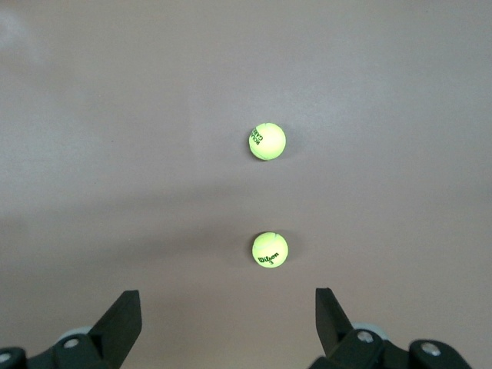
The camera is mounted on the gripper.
Q1. Hey, how wide's the tennis ball near 267,137? A rough figure will do.
A1. 7 centimeters

